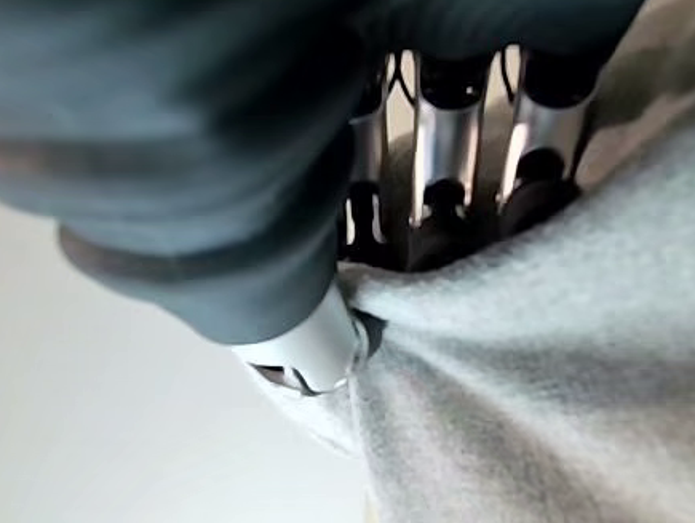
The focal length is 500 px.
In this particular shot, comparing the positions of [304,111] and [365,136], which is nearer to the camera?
[304,111]

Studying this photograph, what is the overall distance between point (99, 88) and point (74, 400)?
853 mm

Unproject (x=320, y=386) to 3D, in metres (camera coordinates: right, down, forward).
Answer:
(-0.006, 0.027, 0.105)

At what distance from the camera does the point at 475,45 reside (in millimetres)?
86

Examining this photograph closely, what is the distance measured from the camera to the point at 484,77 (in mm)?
98

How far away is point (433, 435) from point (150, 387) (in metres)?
0.775

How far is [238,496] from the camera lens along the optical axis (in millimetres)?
824

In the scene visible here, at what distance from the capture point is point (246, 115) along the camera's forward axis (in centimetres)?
5.7

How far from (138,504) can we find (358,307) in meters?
0.866

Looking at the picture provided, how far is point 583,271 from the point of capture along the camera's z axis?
0.305ft

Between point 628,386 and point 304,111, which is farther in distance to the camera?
point 628,386

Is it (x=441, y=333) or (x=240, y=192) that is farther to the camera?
(x=441, y=333)

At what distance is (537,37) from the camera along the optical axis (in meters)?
0.084

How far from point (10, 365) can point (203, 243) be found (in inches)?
33.63

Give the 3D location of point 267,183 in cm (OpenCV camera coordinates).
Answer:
(-1.0, -0.9, 6.4)

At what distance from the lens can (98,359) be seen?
0.767m

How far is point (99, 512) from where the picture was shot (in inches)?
30.84

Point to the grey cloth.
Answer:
(647,439)
